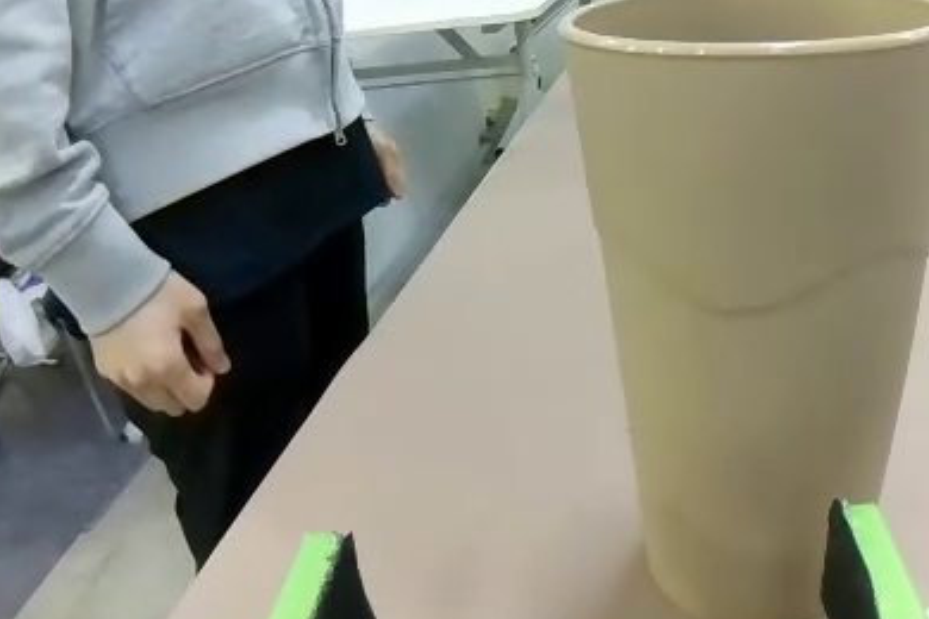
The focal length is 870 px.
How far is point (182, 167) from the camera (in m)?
0.571
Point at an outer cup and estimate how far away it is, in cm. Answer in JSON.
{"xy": [761, 120], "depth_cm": 14.7}
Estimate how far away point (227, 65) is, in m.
0.569
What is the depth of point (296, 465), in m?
0.322
